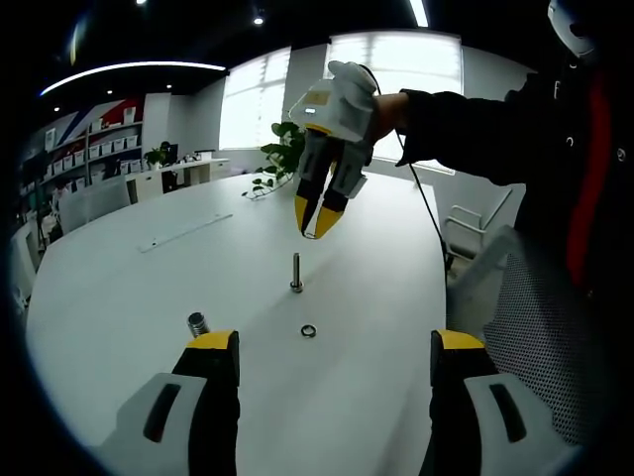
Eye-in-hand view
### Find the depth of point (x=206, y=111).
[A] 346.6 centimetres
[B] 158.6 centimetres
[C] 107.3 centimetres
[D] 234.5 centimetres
[A] 346.6 centimetres

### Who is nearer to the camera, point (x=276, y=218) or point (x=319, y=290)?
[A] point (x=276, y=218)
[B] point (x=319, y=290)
[B] point (x=319, y=290)

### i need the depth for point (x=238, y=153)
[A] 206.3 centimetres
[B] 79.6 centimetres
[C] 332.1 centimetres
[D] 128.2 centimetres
[C] 332.1 centimetres

